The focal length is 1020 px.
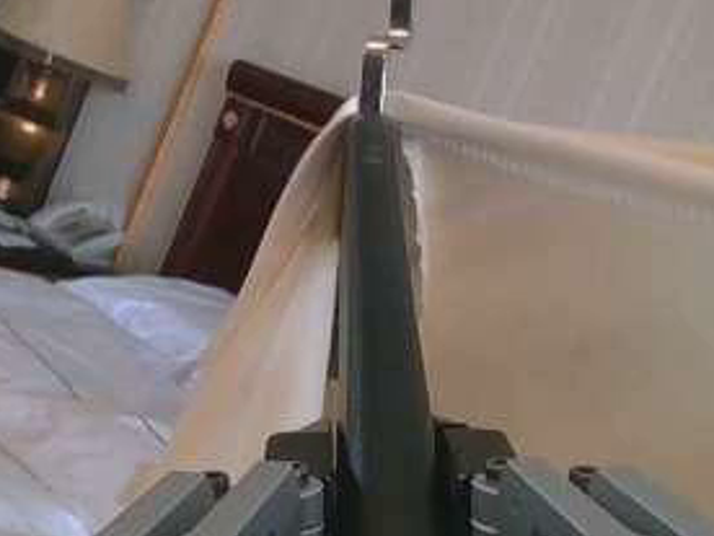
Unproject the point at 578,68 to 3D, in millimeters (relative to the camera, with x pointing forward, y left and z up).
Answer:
(2080, -451, 409)

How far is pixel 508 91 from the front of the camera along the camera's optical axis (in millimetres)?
2161

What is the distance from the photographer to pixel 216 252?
247.6 centimetres

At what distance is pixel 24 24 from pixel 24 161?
370 mm

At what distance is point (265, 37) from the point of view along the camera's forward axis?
255.2cm

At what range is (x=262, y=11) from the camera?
256.9 centimetres

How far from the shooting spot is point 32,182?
2719 mm

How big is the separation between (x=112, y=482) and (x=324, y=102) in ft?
4.441

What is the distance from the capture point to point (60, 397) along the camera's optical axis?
1343 millimetres

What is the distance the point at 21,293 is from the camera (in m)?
1.744

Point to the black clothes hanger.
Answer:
(378, 283)

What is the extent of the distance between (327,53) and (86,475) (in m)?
1.482

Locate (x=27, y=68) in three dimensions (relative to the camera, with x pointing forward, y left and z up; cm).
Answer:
(264.9, 87.4, 52.9)

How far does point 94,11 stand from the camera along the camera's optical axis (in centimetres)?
253.7
